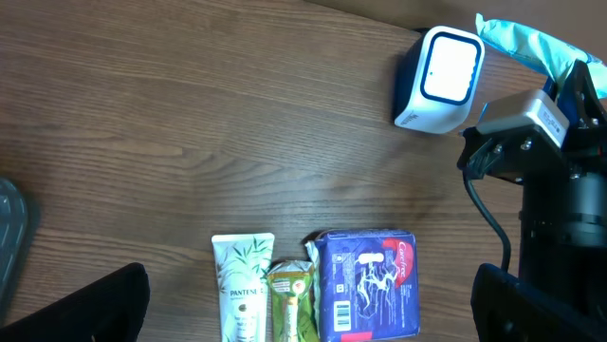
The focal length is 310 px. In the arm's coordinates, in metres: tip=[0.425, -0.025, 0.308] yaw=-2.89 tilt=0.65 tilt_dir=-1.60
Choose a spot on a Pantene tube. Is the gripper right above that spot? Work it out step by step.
Pantene tube: at (243, 251)
Going straight down, the gripper lands at: (253, 235)
Gap right in the image ≈ -0.013 m
Gap up in the image ≈ -0.017 m
Image right, in the arm's axes = (cos(yaw), sin(yaw)) = (cos(-2.89), sin(-2.89)) = (-0.969, -0.249)
Image up, in the arm's axes = (-sin(yaw), cos(yaw)) = (0.249, -0.969)
Move = gap right × image right + gap up × image up = -0.013 × (-0.969, -0.249) + (-0.017) × (0.249, -0.969) = (0.008, 0.020) m
Goal = tip + move = (0.425, -0.025) + (0.008, 0.020) = (0.433, -0.005) m
Length of the move = √(0.008² + 0.020²) = 0.022 m
Lined up (within 0.02 m)? 0.022 ≥ 0.02, so no
